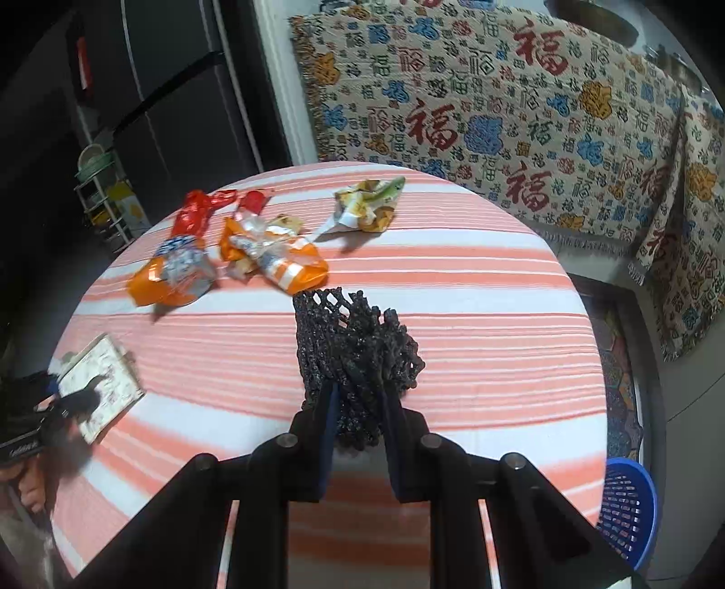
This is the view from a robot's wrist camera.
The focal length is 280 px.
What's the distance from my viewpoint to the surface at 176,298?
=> ~219 mm
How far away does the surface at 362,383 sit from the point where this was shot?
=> ~124 mm
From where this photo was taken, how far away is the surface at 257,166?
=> ~679 mm
